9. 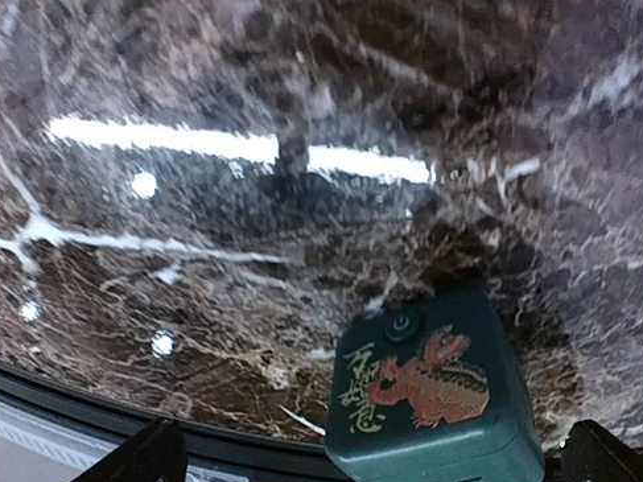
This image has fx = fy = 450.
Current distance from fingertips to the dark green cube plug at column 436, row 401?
2.8 centimetres
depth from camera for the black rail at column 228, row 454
22.7 centimetres
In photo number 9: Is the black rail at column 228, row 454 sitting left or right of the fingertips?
left
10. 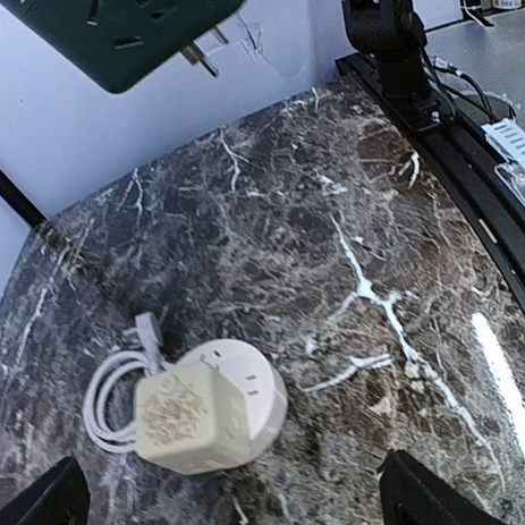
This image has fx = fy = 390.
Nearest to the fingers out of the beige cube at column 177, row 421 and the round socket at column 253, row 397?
the beige cube
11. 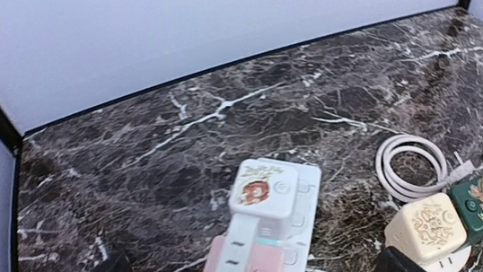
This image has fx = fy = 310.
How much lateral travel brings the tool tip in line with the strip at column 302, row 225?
right 5.3 centimetres
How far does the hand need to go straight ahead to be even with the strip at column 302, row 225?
16.1 centimetres
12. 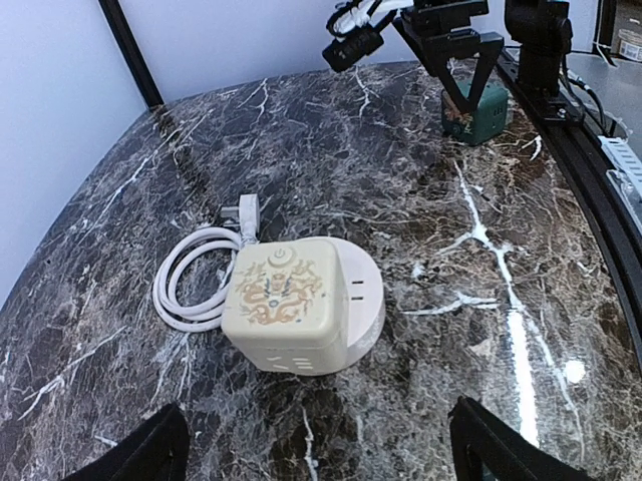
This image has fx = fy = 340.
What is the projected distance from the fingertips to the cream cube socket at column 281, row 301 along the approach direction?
7.4 centimetres
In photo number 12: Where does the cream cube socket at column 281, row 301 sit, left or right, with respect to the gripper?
left
